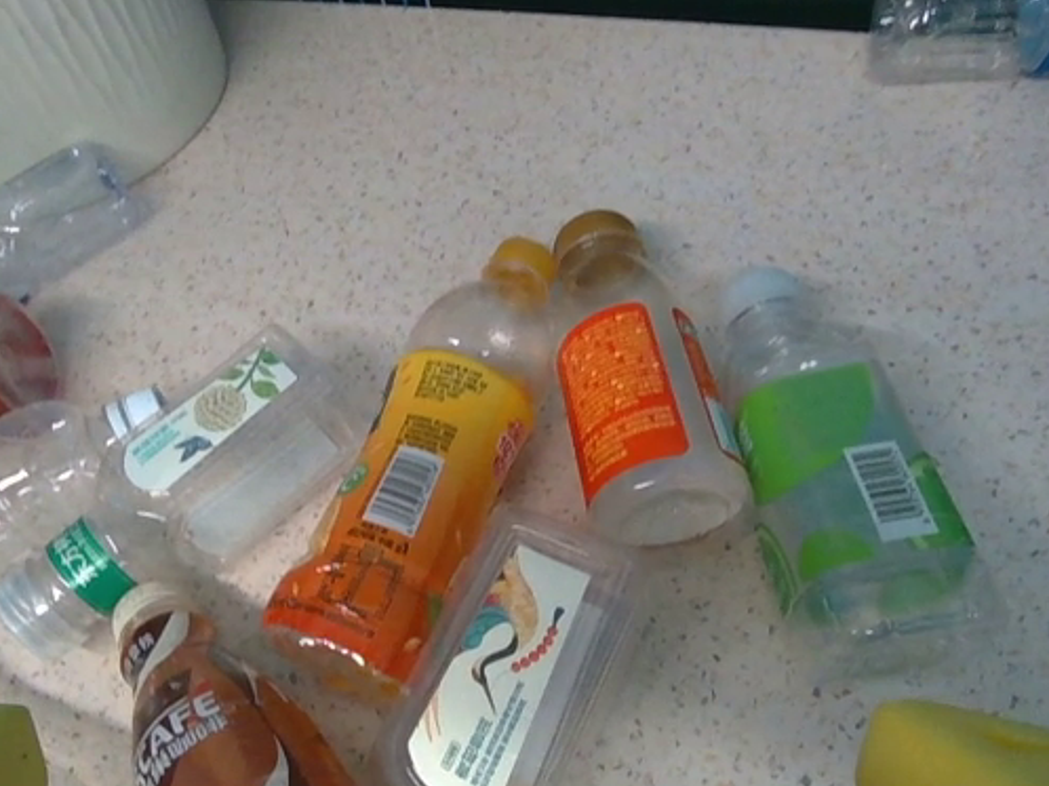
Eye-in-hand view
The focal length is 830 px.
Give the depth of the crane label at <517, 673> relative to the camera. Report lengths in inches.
Roughly 9.8 in from the viewpoint.
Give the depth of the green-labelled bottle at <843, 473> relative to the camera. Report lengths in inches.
Roughly 10.4 in from the viewpoint.
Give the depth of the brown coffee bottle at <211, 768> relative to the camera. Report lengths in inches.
Roughly 9.2 in from the viewpoint.
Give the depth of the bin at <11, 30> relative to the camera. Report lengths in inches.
Roughly 16.9 in from the viewpoint.
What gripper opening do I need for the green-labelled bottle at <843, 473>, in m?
Maybe 0.053 m.
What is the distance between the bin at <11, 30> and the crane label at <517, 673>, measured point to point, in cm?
Close to 41.8 cm.
